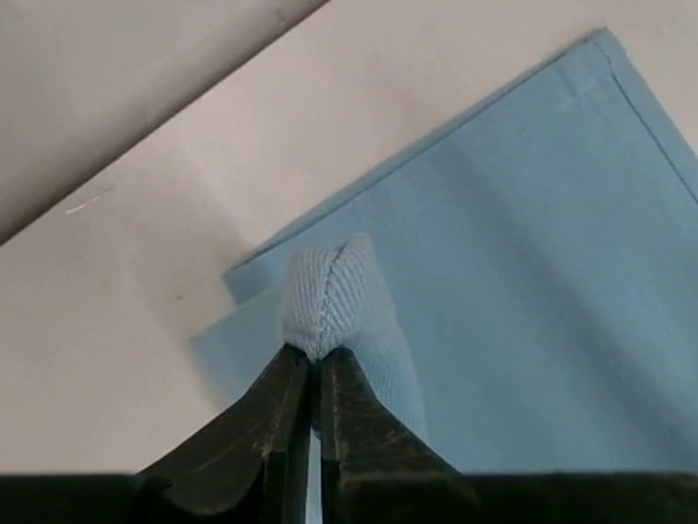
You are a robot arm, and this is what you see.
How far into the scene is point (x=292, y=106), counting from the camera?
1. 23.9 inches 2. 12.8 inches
2.
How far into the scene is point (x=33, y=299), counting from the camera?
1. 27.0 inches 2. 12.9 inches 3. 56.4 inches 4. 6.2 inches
2.
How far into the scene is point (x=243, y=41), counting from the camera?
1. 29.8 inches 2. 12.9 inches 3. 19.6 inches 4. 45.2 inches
2.
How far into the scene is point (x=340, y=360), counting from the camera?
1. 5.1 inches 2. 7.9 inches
1.
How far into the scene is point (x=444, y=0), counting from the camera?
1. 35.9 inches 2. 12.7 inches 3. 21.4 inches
2.
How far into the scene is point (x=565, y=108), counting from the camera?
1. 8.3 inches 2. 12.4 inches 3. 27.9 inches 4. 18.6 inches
2.
